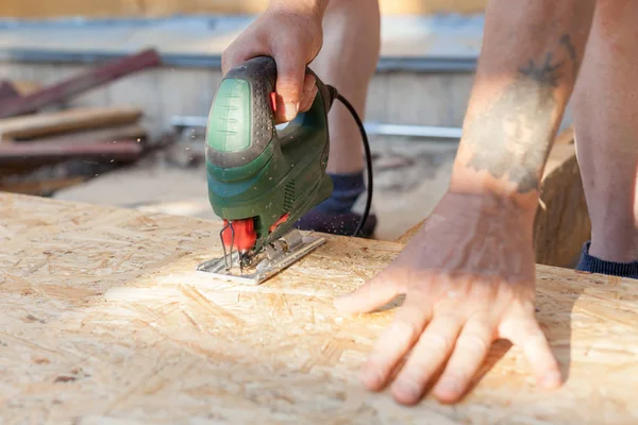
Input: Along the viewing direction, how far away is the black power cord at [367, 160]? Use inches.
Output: It's 48.3in away.
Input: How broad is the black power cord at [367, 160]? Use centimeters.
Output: I'd say 0.6cm.
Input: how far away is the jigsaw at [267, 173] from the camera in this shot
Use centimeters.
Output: 94.1cm.
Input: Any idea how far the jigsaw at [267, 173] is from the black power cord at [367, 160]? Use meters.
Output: About 0.304m apart.
